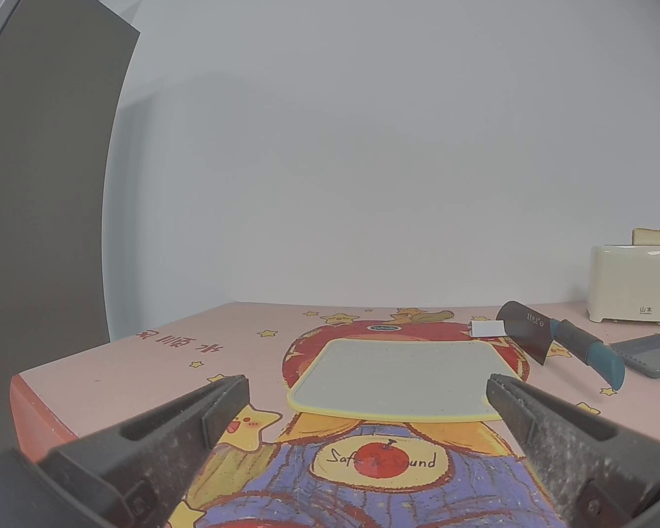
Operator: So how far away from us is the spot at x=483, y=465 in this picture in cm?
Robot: roughly 14.0 cm
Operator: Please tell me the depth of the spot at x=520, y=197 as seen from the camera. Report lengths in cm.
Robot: roughly 51.0 cm
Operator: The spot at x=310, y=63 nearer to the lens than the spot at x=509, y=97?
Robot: nope
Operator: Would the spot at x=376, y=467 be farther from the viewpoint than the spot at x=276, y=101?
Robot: nope
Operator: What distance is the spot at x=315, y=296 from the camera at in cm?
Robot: roughly 62.9 cm
